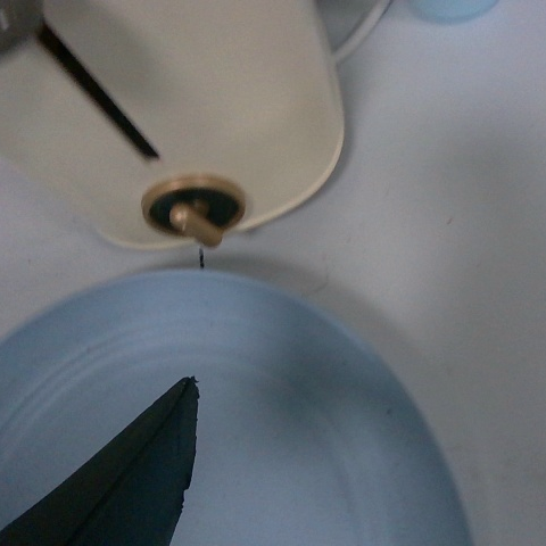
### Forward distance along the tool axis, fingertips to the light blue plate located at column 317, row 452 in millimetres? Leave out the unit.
38

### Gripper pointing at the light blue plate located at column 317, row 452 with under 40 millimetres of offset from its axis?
nope

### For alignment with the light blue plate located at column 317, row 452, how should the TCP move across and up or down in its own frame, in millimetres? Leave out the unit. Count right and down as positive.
(-11, 71)

